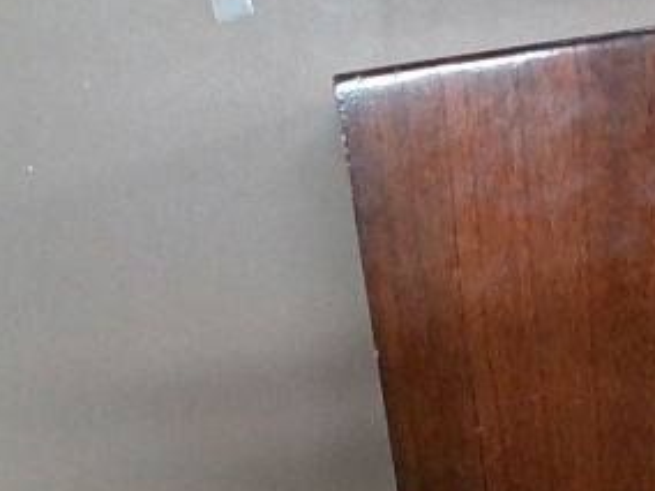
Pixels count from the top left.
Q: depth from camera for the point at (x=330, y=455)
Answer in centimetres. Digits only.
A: 58.3
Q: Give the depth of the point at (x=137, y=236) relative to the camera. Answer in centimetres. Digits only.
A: 57.1
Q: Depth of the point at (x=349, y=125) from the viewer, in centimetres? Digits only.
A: 35.2
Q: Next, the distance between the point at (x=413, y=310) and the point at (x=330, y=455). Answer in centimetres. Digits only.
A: 25.0
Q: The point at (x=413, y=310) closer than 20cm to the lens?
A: No
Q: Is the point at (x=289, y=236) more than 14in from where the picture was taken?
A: Yes
